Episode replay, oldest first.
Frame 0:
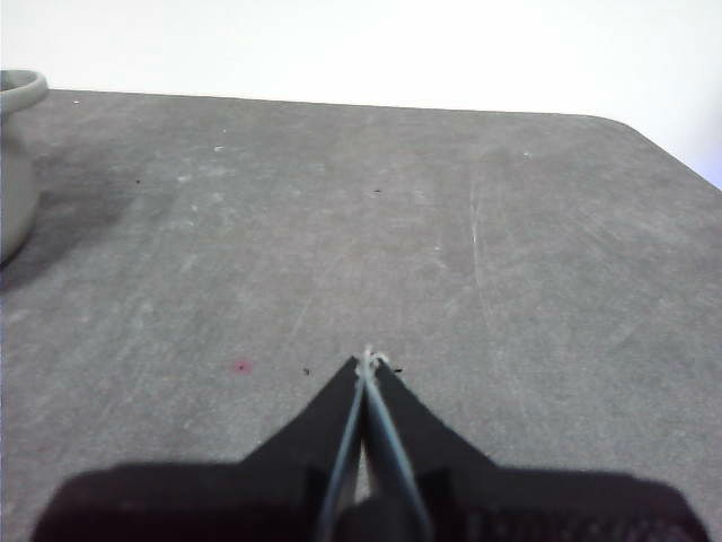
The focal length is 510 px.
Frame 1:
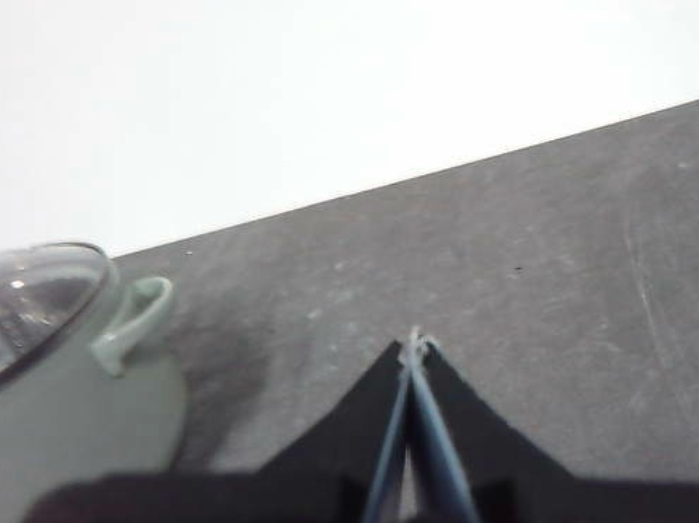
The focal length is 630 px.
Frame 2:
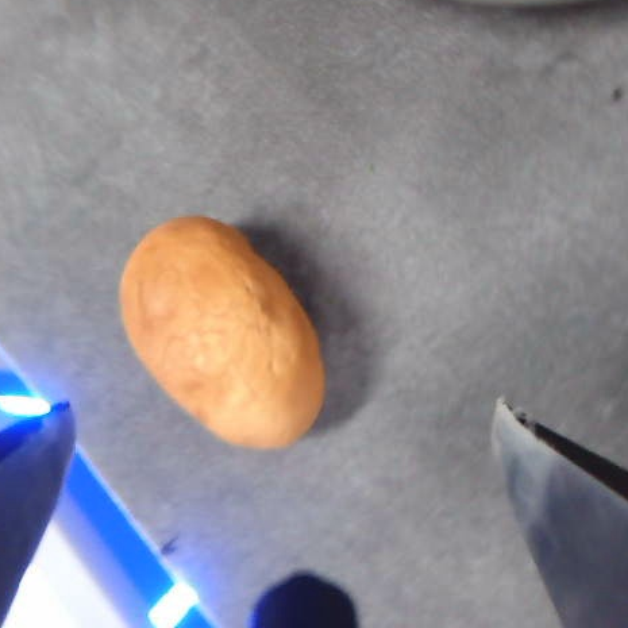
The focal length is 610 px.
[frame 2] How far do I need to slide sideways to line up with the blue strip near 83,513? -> Around 0.030 m to the left.
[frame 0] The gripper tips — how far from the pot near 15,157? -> I estimate 0.330 m.
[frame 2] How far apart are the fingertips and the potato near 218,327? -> 0.088 m from the fingertips.
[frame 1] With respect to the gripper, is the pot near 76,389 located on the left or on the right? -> Looks like left.
